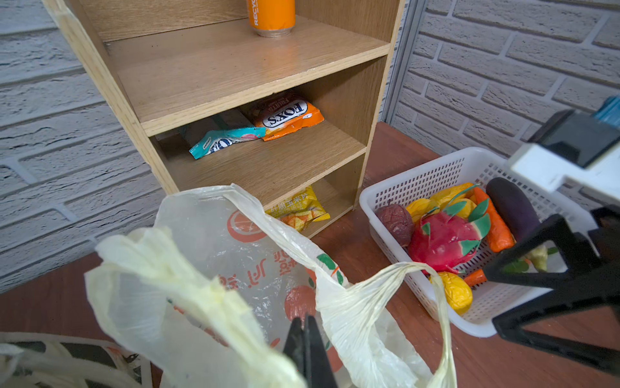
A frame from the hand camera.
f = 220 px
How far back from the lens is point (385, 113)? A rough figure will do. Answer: Approx. 30 inches
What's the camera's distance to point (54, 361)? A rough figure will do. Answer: Approx. 7 inches
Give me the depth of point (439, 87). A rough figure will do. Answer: Approx. 25 inches
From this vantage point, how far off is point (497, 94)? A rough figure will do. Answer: Approx. 21 inches
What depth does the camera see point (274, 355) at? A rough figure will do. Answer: Approx. 3 inches
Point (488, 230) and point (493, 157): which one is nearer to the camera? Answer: Point (488, 230)
